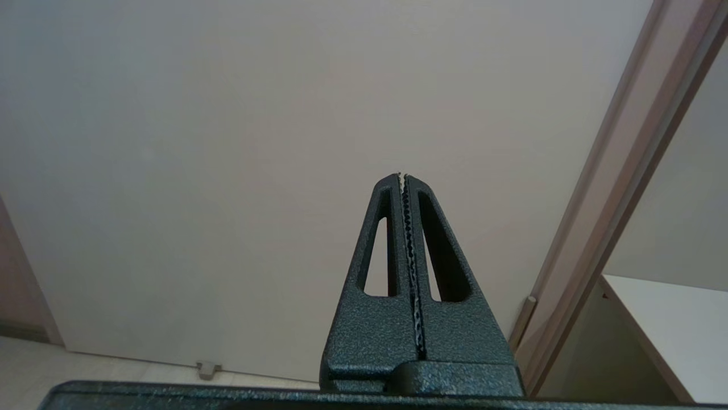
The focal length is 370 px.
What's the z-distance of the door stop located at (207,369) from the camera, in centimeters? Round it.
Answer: That's 78 centimeters.
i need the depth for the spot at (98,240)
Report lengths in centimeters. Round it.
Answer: About 66 centimeters.
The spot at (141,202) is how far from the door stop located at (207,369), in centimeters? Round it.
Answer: That's roughly 39 centimeters.
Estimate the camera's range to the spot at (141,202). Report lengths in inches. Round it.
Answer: The depth is 24 inches.
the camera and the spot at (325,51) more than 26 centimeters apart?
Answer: Yes.
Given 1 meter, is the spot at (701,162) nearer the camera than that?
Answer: Yes.
